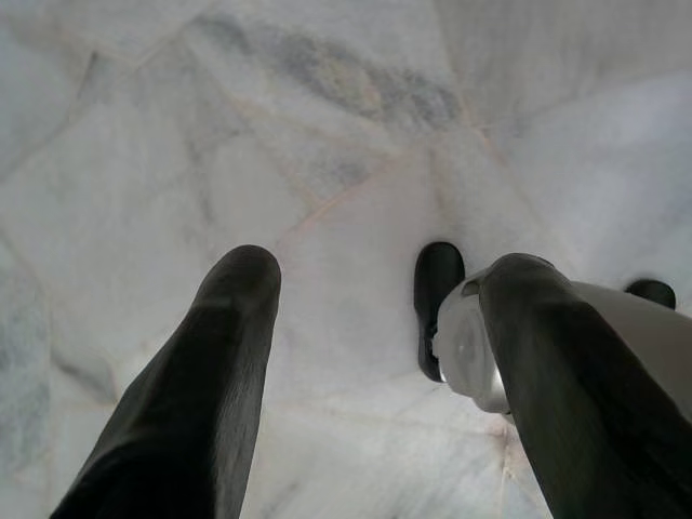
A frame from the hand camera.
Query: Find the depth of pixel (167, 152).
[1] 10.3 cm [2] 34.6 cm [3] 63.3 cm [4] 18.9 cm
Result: 3
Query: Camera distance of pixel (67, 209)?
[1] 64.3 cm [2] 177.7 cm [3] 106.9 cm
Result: 1
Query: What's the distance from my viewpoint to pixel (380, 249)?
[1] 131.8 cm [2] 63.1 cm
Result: 2
